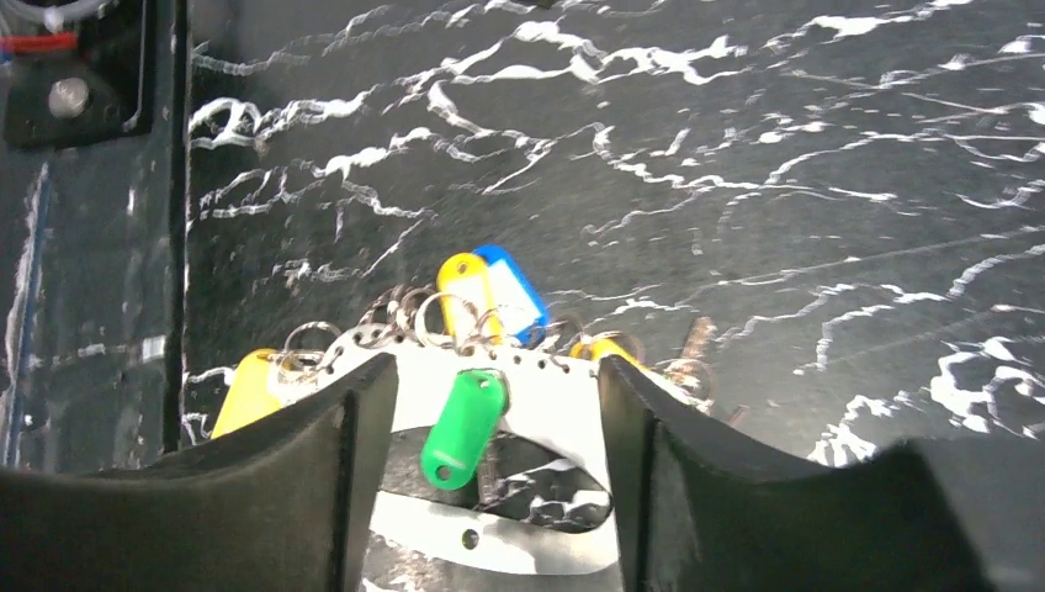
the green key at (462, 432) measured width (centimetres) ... 2.1
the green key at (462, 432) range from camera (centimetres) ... 20.6
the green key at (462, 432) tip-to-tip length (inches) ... 2.0
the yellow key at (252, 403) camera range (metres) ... 0.218
